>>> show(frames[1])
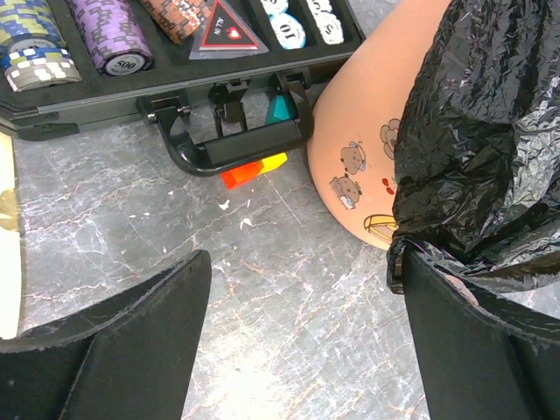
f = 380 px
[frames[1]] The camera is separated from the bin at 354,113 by 29.0 cm.
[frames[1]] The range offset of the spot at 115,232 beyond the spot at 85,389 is 23.1 cm.
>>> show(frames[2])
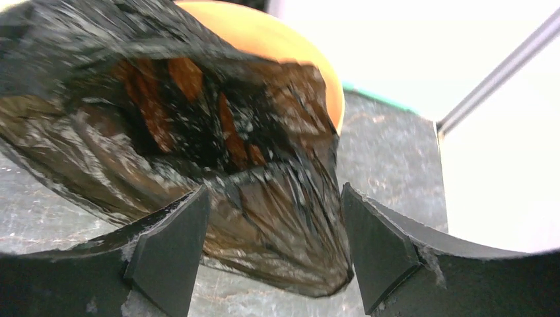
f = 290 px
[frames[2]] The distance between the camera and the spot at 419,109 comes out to 67.0 cm.
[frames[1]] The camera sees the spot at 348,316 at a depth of 36.5 cm.
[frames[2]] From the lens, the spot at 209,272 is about 39.3 cm away.
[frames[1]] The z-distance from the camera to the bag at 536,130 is 13.0 cm.
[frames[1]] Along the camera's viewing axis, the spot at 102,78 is 27.2 cm out.
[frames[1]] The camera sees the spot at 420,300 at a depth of 12.1 cm.
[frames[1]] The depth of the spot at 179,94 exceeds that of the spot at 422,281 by 17.6 cm.
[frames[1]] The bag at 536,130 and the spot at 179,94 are 24.3 cm apart.
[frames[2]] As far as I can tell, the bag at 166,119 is 30.1 cm from the camera.
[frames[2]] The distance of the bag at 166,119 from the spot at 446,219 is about 50.7 cm.
